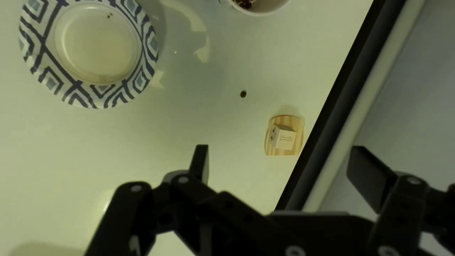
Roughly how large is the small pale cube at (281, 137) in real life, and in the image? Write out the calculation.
Physical size ≈ 3.8 cm
Opposite edges: (270, 135), (295, 140)
Size in pixels = √((295 − 270)² + (140 − 135)²) = 25 px
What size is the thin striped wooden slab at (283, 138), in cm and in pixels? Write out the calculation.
Physical size ≈ 6.9 cm
Opposite edges: (282, 155), (286, 115)
Size in pixels = √((286 − 282)² + (155 − 115)²) = 40 px
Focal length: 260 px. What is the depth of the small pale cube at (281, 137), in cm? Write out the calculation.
Distance from the camera = focal length × physical size / size in pixels = 260 × 3.8 / 25 = 39.5 cm
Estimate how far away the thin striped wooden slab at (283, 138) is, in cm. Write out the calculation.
Distance from the camera = focal length × physical size / size in pixels = 260 × 6.9 / 40 = 44.9 cm
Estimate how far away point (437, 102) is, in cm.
35.4
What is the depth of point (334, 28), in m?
0.401
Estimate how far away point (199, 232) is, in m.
0.098
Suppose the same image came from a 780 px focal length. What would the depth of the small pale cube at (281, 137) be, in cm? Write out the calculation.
Distance from the camera = focal length × physical size / size in pixels = 780 × 3.8 / 25 = 118.6 cm
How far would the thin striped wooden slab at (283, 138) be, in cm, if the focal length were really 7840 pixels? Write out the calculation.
Distance from the camera = focal length × physical size / size in pixels = 7840 × 6.9 / 40 = 1352.4 cm
